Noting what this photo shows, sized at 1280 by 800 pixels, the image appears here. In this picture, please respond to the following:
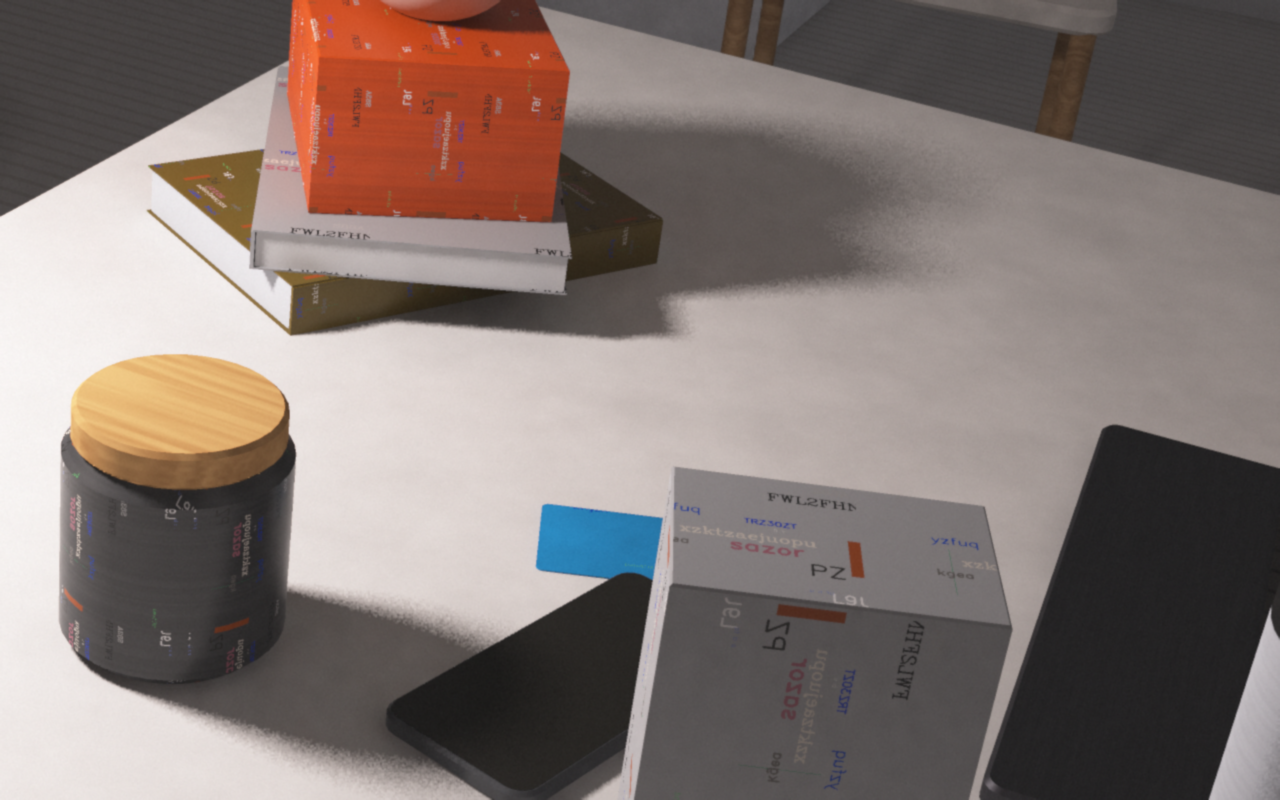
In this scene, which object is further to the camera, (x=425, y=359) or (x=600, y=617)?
(x=425, y=359)

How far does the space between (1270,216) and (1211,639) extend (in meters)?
0.550

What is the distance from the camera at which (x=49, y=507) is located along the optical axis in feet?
2.999

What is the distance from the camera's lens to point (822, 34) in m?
3.668

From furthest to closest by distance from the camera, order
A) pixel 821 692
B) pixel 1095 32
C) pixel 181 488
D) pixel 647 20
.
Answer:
pixel 647 20 → pixel 1095 32 → pixel 181 488 → pixel 821 692

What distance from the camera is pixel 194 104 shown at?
3.027 metres

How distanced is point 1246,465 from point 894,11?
2.862 m

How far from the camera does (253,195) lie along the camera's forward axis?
1.152m

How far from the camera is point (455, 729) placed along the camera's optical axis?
805 mm

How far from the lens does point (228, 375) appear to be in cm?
82.6

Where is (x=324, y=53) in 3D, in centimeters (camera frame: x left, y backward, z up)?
(15.2, -105.5, 16.6)

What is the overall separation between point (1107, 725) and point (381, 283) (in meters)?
0.435

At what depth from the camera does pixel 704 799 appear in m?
0.637

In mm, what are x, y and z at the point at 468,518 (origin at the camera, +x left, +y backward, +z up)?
(74, -951, -51)

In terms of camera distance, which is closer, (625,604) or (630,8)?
(625,604)

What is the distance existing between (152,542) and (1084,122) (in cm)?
285.3

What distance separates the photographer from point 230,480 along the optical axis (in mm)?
784
